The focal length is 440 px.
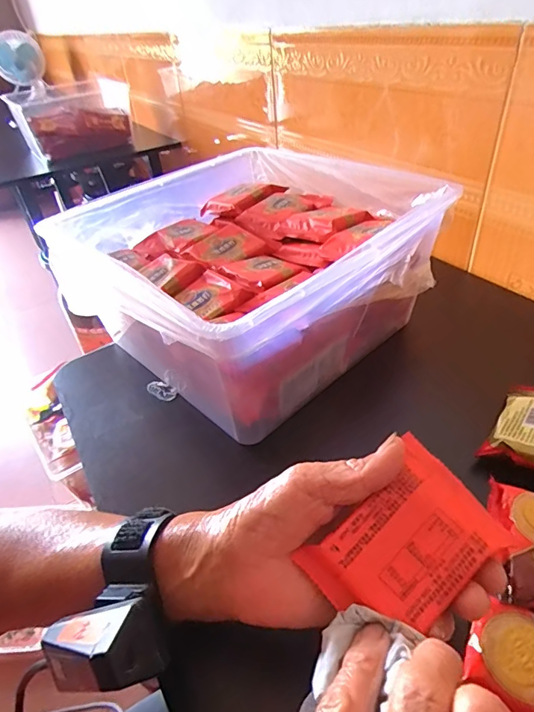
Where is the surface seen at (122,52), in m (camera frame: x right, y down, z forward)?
(-0.433, -0.906, 1.308)

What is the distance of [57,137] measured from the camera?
111.6 cm

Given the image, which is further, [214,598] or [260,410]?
[260,410]

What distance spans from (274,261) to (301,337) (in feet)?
0.406

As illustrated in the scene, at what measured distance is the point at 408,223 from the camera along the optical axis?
35.5 centimetres

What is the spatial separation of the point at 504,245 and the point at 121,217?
0.440 metres

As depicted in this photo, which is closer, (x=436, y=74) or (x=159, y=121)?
(x=436, y=74)

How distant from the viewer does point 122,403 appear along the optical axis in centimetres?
43.1

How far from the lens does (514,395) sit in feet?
1.232

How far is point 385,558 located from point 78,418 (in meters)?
0.313

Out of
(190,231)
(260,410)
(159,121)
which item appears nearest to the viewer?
(260,410)

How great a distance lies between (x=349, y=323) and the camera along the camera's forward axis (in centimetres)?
38.1

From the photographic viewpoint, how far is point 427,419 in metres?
0.584

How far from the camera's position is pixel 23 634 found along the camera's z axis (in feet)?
2.749

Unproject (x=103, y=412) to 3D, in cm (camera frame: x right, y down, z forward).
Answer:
(-15.6, 5.4, 42.1)

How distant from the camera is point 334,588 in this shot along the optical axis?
216 mm

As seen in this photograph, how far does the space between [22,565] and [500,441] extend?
0.339 meters

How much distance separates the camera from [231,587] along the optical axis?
218mm

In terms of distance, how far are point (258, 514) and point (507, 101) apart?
1.556 feet

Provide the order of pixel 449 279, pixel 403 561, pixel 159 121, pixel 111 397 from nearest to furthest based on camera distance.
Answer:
pixel 403 561 < pixel 111 397 < pixel 449 279 < pixel 159 121

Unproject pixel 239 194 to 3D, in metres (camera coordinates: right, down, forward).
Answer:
(-0.033, -0.192, 0.524)

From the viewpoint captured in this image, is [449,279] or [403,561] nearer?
[403,561]

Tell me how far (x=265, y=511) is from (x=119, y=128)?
1233 millimetres
